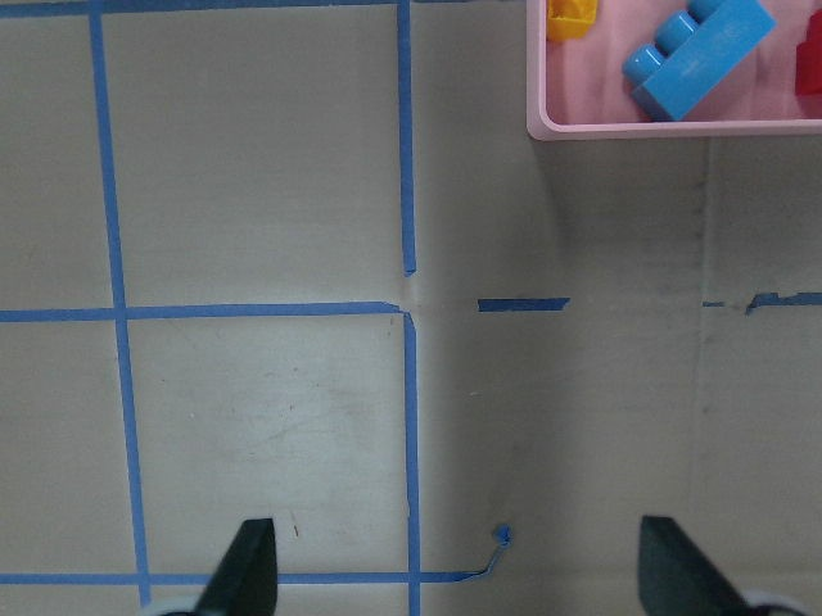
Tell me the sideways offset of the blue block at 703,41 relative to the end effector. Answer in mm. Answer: Right 190 mm
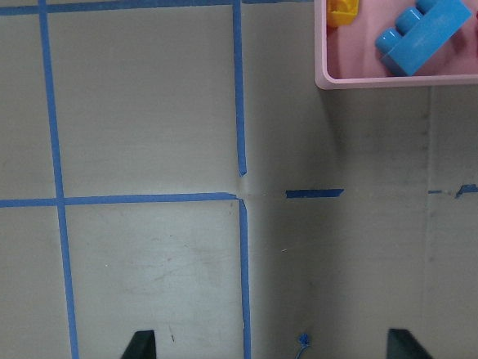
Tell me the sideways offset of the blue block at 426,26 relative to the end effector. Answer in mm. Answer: Right 190 mm
